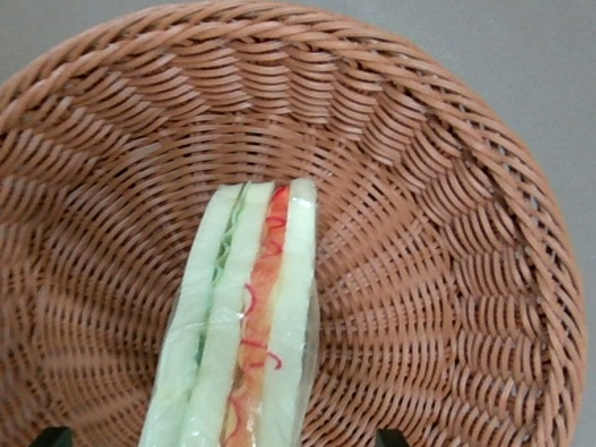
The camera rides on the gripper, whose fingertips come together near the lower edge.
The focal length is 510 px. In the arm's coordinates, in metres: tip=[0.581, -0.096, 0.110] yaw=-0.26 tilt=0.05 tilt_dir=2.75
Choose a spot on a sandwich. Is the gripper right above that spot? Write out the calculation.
Sandwich: at (236, 384)
Spot straight below the gripper: (228, 435)
Error right in the image ~ 0.001 m
Error up in the image ~ 0.014 m
Image right, in the arm's axes = (cos(yaw), sin(yaw)) = (cos(-0.26), sin(-0.26)) = (0.966, -0.257)
Image up, in the arm's axes = (-sin(yaw), cos(yaw)) = (0.257, 0.966)
Move = error right * image right + error up * image up = 0.001 * (0.966, -0.257) + 0.014 * (0.257, 0.966) = (0.005, 0.013) m
Goal = tip + move = (0.581, -0.096) + (0.005, 0.013) = (0.586, -0.083) m
Length of the move = sqrt(0.005**2 + 0.013**2) = 0.014 m
Lined up (within 0.02 m)? 0.014 < 0.02, so yes
